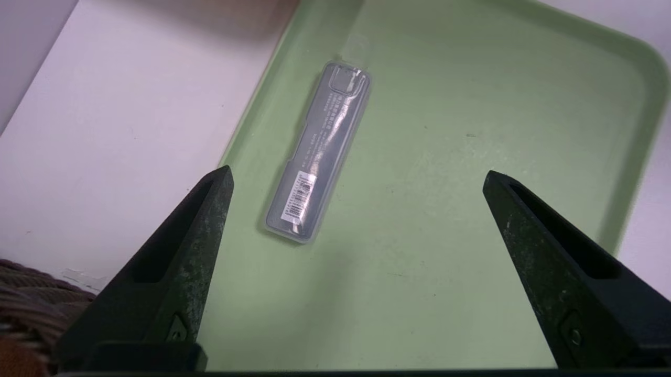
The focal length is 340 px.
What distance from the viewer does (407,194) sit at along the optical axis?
239 millimetres

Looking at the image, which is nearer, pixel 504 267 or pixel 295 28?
pixel 504 267

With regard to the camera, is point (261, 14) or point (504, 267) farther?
point (261, 14)

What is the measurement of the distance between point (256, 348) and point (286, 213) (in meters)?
0.095

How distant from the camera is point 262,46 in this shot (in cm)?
26.1

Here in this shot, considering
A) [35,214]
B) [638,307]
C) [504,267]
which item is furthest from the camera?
[35,214]

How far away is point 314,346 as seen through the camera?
22.8 centimetres

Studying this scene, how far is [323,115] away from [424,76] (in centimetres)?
8.3

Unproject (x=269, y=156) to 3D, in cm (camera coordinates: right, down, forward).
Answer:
(-4.8, -2.5, 24.7)

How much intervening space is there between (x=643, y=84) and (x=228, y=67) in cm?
30.8

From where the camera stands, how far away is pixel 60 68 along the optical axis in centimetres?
26.9

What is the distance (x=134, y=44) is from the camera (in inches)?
10.61

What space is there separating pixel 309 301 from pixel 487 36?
0.235 metres

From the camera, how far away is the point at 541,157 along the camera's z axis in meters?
0.239

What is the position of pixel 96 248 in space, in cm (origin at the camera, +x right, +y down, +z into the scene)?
(-17.6, 4.3, 24.7)

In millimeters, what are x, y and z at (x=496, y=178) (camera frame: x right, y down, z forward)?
(55, -4, 115)

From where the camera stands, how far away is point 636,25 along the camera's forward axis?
0.251m

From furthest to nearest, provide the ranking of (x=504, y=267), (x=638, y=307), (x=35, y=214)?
(x=35, y=214) > (x=504, y=267) > (x=638, y=307)

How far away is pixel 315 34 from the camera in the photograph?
0.850 feet

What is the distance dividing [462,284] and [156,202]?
227 millimetres

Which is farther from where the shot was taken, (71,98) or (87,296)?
(71,98)

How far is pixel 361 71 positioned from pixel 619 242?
212mm

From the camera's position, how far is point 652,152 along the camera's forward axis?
0.778 ft
